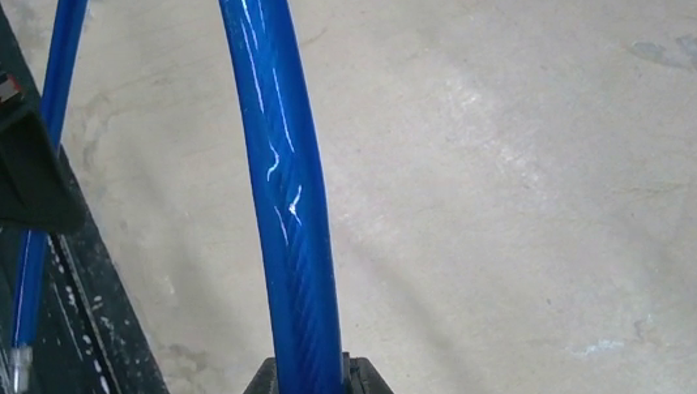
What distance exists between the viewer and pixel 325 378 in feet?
0.34

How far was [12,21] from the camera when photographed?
1.635 ft

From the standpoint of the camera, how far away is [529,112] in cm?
37.0

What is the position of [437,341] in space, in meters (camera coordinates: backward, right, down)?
(-0.327, 0.052, 0.084)

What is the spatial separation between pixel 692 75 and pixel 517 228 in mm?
145

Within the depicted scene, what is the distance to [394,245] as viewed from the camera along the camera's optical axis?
35.3 centimetres

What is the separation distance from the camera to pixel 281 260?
0.337 feet

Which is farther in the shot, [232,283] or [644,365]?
[232,283]

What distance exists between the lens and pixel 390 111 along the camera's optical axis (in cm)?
39.0

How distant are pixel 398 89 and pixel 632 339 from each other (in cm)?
21.2

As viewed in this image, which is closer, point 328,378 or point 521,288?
point 328,378

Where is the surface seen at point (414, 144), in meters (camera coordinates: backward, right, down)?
(-0.377, 0.043, -0.034)

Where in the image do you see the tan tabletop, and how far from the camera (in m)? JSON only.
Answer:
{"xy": [548, 121], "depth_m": 0.365}

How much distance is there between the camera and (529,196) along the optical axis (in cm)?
35.0

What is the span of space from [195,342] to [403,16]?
0.879 ft

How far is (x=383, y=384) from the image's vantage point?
0.406 ft

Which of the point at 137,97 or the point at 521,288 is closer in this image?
the point at 521,288

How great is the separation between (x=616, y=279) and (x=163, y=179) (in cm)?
30.2
